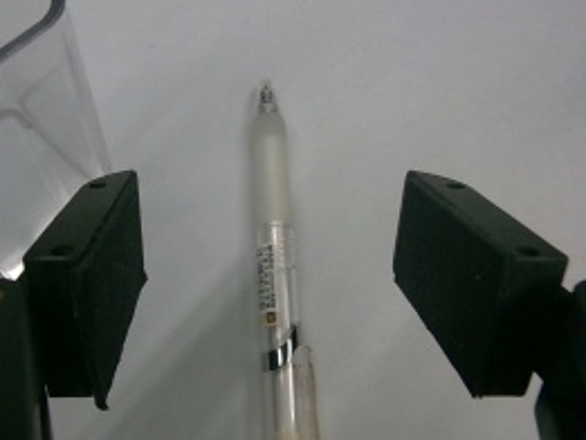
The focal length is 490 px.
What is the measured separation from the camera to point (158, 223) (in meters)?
0.151

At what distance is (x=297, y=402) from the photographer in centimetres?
13.9

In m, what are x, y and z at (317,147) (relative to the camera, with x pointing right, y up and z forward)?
(0.008, 0.025, 0.171)

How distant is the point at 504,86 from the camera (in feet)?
0.641

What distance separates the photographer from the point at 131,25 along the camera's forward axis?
6.95 inches

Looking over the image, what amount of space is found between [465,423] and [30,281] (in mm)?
128

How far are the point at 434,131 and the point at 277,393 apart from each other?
4.22 inches

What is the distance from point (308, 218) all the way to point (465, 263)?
0.259ft

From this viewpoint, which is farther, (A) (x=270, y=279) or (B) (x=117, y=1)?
(B) (x=117, y=1)

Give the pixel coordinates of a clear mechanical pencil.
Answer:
[277,279]

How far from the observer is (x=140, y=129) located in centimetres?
16.2

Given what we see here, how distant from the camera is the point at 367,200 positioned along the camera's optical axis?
167 mm

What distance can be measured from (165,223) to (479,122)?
4.70 inches

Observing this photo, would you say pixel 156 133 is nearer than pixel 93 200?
No

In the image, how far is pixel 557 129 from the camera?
19.2 centimetres

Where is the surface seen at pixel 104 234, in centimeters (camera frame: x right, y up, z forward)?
(-3.2, -0.2, 8.0)

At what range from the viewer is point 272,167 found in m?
0.164

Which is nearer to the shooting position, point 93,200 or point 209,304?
point 93,200
